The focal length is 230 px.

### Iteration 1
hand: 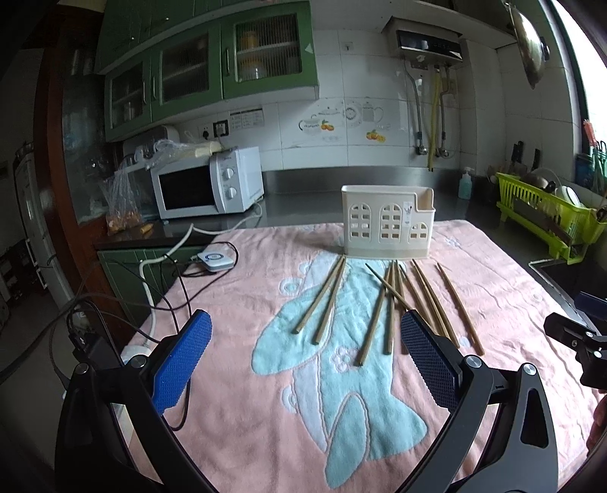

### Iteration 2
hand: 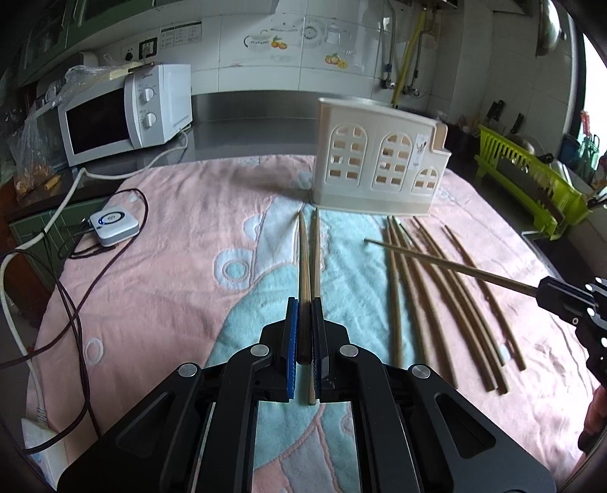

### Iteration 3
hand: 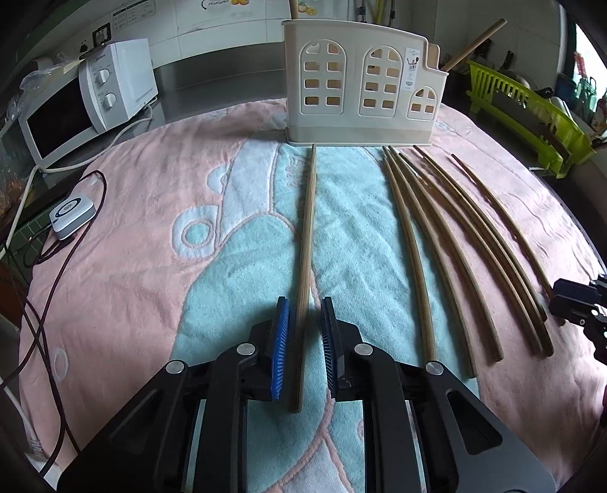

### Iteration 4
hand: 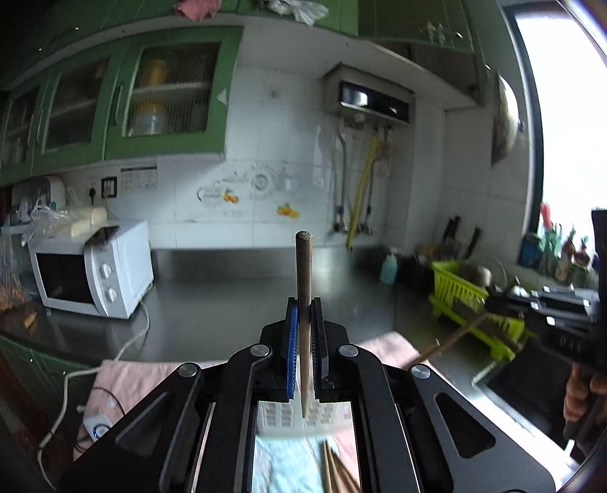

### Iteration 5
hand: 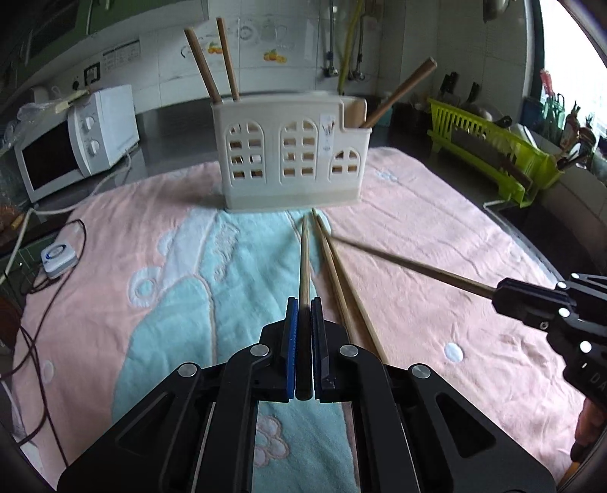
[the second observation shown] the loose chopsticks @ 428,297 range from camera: 209 millimeters
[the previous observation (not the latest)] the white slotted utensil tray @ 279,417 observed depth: 275 millimeters
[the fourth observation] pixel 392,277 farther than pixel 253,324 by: 364 millimeters
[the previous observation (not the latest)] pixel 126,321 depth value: 519 millimeters
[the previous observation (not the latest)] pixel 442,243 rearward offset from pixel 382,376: 977 millimeters
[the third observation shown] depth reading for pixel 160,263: 144 millimeters
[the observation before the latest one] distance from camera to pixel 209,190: 851 millimeters
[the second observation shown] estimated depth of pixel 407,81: 813 millimeters
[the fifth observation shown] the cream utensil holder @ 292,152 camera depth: 258 millimeters
